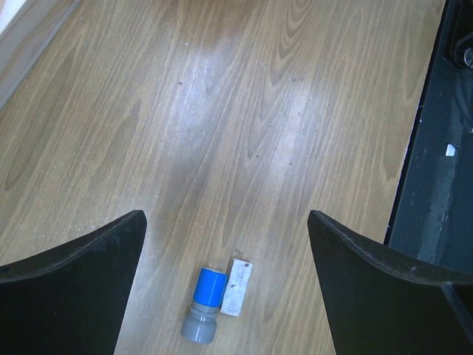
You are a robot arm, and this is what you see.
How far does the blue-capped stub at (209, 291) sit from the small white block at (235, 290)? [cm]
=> approx 3.1cm
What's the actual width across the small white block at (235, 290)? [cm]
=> My estimate is 2.0cm.
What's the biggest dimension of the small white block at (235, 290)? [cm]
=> 5.4cm, roughly.
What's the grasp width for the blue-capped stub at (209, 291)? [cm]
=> Somewhere near 2.6cm.
